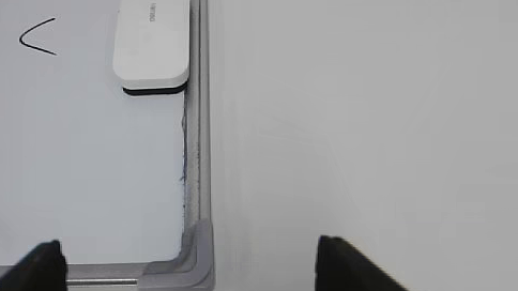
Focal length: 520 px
the eraser depth value ... 42.1 centimetres
the eraser L-R distance from jaws ... 2.2 centimetres left
